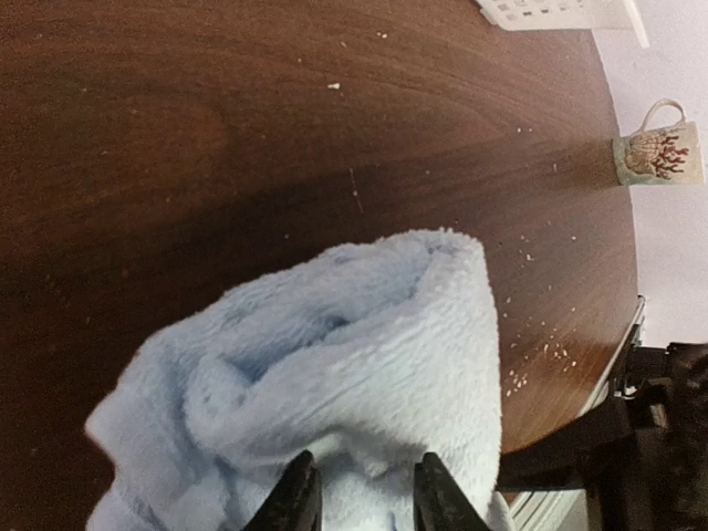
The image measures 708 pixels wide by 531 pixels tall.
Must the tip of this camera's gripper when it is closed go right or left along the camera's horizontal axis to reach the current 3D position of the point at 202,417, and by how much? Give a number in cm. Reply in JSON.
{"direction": "left", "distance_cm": 4.1}

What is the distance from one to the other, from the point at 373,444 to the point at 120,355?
0.07 m

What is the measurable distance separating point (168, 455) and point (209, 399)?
0.02 m

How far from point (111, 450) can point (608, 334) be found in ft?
1.63

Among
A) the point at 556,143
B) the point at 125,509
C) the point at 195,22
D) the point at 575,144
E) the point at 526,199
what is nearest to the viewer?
the point at 125,509

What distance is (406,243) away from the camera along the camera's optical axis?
109 mm

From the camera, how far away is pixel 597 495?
127 mm

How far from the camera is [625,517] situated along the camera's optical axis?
9.4 centimetres

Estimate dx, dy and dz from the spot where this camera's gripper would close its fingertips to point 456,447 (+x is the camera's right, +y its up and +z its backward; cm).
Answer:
(2.5, 0.6, -0.1)

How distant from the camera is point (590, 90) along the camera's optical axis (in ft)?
1.28

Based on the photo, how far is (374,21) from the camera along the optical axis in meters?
0.15

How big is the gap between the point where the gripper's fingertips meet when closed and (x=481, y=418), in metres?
0.04

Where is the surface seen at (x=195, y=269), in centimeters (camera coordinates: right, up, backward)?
(-5.0, 0.2, -10.4)

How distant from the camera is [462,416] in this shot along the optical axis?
9.5 centimetres

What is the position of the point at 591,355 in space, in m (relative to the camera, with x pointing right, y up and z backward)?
(0.246, -0.085, -0.345)

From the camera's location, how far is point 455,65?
0.19m

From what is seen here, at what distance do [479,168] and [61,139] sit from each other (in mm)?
195

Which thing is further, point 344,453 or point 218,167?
point 218,167

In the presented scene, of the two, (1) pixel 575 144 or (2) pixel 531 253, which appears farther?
(1) pixel 575 144

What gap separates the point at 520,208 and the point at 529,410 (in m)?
0.15

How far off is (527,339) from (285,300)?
19.6 centimetres

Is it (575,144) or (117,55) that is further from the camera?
(575,144)

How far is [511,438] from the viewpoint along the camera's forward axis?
0.23 metres

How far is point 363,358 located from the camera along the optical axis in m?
0.08

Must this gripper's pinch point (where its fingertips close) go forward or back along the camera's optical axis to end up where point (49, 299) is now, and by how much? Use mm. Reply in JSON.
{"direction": "back", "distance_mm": 18}

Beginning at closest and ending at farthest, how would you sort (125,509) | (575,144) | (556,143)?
(125,509), (556,143), (575,144)

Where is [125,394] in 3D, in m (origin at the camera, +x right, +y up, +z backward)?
(-0.064, -0.031, -0.082)
